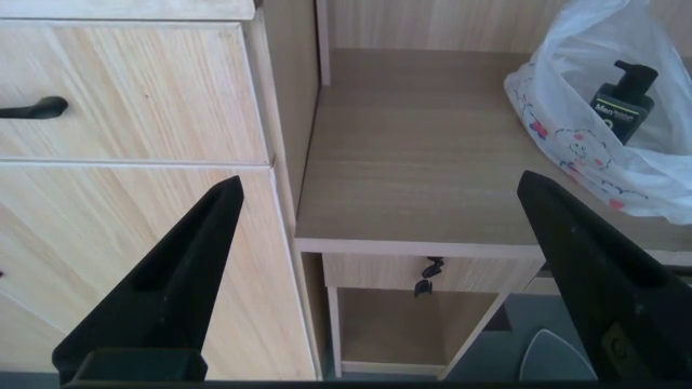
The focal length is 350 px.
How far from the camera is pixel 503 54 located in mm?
701

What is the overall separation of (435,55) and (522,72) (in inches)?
7.89

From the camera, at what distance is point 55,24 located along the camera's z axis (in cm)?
25.0

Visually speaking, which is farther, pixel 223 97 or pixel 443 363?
pixel 443 363

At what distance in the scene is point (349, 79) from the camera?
646 mm

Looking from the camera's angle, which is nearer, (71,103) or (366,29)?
(71,103)

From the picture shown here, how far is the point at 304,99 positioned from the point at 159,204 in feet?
0.711

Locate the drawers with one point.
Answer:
[129,97]

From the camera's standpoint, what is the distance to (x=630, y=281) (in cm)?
8.1

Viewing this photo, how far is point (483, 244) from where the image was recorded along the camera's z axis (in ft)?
1.372

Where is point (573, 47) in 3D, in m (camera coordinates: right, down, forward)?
(0.387, -0.262, 0.590)

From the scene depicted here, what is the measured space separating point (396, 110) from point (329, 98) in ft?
0.381

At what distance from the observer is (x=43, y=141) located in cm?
33.6

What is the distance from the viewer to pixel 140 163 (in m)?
0.354

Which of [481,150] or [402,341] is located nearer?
[481,150]

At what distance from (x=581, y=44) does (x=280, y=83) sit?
0.547 metres

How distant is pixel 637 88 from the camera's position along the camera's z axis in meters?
0.429

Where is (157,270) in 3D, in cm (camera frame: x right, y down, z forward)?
(-4.6, 1.7, 8.9)
